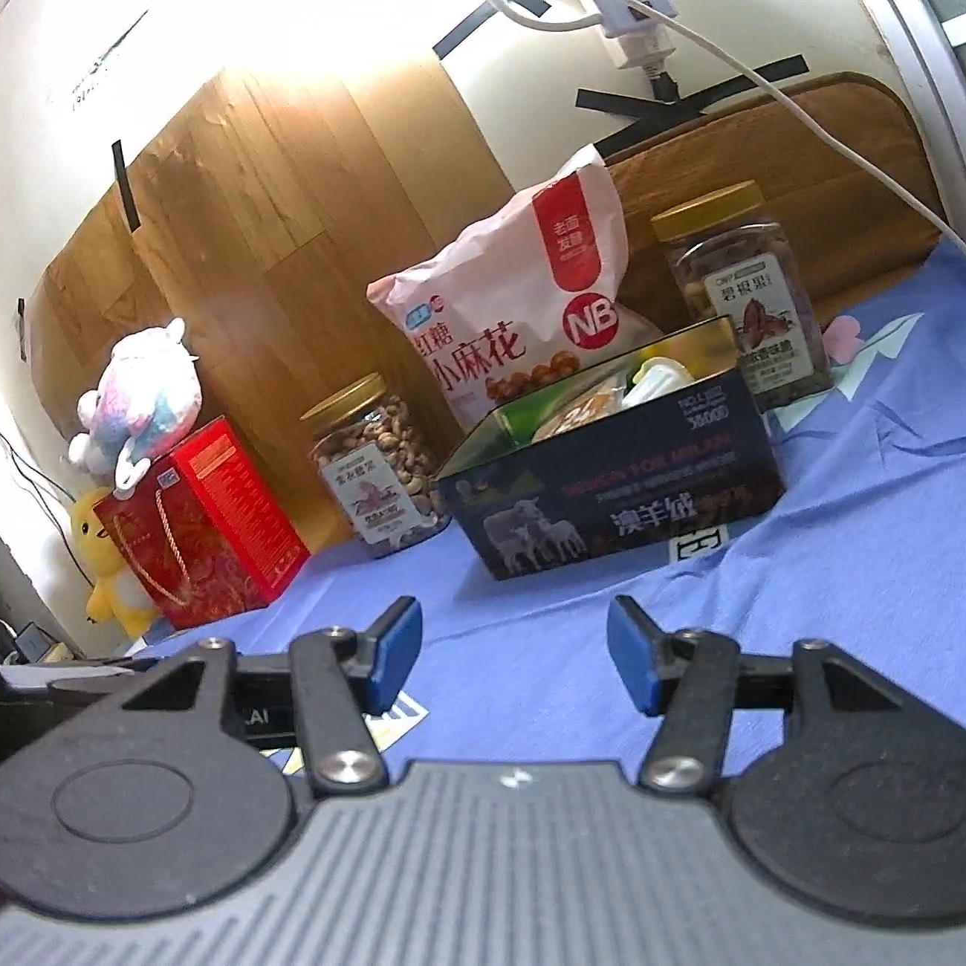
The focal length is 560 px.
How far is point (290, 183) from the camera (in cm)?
45.0
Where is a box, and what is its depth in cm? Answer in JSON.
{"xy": [202, 531], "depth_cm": 50.4}
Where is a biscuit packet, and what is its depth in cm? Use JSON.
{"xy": [512, 310], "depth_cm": 41.4}
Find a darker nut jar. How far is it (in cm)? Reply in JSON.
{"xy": [376, 464], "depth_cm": 47.3}
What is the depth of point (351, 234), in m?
0.47
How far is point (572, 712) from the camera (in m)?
0.23
